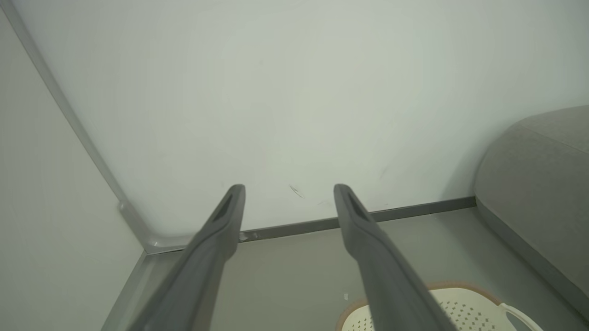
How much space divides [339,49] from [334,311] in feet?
1.943

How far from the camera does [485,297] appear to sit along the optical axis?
1.188ft

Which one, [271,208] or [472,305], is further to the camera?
[271,208]

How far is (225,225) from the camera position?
3.18 inches

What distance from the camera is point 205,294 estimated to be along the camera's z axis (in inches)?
2.45

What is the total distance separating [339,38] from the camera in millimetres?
468

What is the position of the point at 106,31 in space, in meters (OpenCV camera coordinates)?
(-0.383, -0.264, 0.434)

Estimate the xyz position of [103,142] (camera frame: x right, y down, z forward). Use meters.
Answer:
(-0.483, -0.046, 0.551)

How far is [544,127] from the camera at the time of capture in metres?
0.461

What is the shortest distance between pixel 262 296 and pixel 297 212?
0.250m

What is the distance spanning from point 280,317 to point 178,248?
1.234 ft

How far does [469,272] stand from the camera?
54.5 cm

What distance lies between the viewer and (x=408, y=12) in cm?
44.7

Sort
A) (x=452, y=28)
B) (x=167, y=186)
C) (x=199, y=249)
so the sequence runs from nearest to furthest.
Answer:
(x=199, y=249)
(x=452, y=28)
(x=167, y=186)

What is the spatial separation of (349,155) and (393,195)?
214 millimetres

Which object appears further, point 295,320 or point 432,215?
point 432,215

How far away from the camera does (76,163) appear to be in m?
0.500

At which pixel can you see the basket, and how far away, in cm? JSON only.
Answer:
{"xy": [460, 312], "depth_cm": 39.1}
